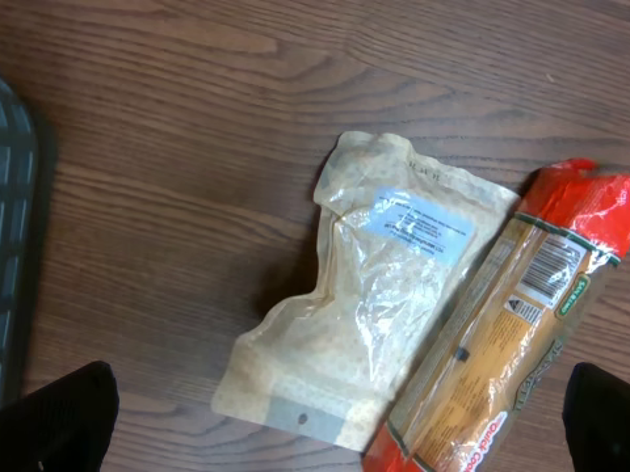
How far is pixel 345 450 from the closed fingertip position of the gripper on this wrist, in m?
0.283

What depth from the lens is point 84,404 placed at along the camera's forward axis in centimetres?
8.6

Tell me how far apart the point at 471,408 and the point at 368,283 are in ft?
0.340

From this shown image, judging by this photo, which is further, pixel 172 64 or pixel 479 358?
pixel 172 64

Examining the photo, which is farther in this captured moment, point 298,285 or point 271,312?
point 298,285

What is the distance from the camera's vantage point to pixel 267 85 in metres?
0.310

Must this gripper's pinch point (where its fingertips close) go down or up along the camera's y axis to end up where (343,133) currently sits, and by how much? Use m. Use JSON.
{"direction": "up", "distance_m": 0.110}

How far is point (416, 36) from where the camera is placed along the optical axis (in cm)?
30.4

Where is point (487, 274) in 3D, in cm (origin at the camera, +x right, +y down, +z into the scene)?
(12.3, 2.8, 29.8)

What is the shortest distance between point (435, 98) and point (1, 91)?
0.277m

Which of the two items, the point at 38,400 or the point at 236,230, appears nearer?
the point at 38,400

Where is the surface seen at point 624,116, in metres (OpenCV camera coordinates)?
(0.231, -0.090, 0.306)

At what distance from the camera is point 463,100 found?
12.12 inches

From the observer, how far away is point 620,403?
73 millimetres

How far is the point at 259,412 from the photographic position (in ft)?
0.976

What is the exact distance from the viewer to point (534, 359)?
0.880ft

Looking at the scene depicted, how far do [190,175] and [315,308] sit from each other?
0.136 m

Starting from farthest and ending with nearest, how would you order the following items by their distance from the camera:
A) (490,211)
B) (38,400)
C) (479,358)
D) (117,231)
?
(117,231) > (490,211) > (479,358) > (38,400)

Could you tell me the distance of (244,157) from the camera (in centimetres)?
31.7

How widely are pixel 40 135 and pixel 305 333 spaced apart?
9.48 inches

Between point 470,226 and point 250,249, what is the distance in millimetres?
161

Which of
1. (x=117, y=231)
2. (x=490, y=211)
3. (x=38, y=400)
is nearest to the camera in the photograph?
(x=38, y=400)

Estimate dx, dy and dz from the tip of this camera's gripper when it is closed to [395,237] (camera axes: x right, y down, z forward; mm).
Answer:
(51, -33, 190)

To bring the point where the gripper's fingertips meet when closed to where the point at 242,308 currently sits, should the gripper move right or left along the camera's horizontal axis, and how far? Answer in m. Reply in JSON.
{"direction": "left", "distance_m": 0.059}

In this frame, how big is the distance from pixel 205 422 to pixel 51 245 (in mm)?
180

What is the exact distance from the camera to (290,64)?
0.308m

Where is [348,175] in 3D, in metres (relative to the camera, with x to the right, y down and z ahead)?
(0.023, -0.042, 0.294)
